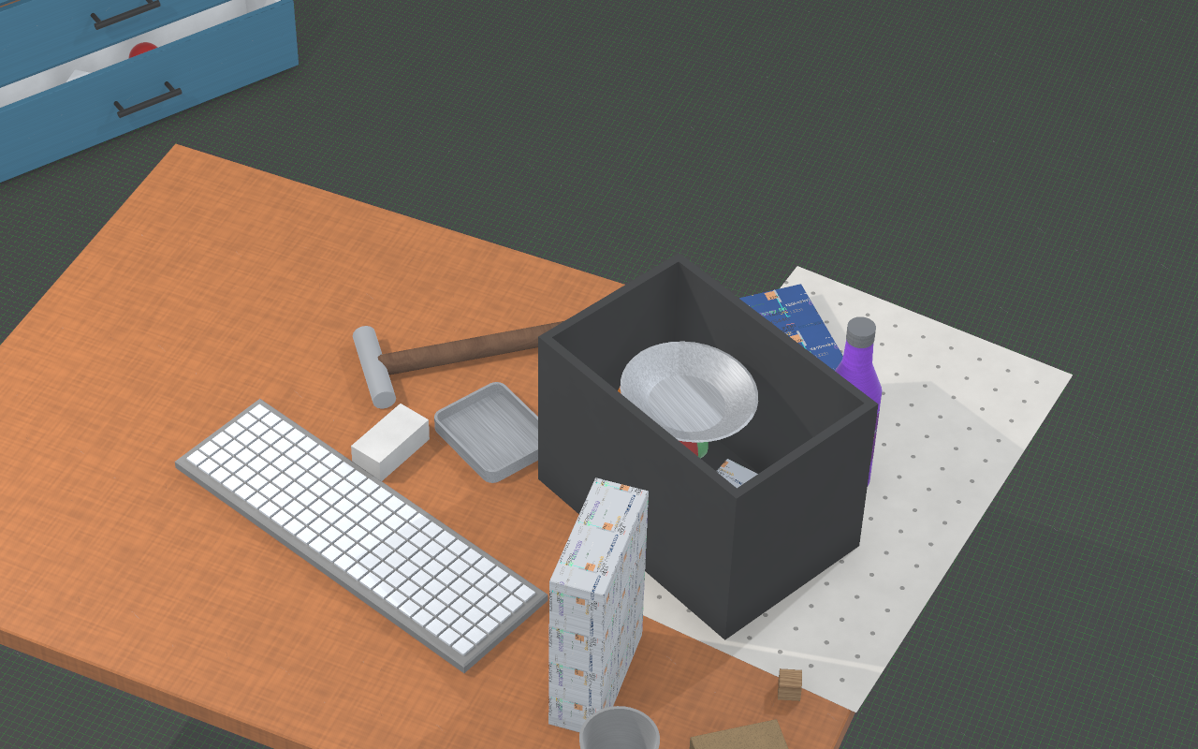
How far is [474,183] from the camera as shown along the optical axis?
4.200 meters

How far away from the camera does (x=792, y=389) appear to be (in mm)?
2738

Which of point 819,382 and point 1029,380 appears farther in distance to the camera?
point 1029,380

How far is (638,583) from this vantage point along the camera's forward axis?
262.0cm

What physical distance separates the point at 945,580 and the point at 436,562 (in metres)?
1.093

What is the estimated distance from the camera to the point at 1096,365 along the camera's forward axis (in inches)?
154.66

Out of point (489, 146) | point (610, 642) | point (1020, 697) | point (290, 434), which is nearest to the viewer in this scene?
point (610, 642)

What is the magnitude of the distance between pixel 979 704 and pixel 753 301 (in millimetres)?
756

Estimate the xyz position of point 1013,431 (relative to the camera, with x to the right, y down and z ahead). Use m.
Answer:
(0.468, 0.064, 2.927)

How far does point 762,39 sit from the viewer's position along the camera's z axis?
4.479 meters

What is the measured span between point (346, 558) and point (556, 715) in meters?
0.305

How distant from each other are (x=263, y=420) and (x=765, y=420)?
0.561 m

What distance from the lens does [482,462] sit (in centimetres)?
287.6

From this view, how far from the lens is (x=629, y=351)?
111.23 inches

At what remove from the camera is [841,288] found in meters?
3.088

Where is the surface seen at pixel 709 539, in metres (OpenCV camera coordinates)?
(0.113, 0.168, 2.630)

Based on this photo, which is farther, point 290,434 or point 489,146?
point 489,146
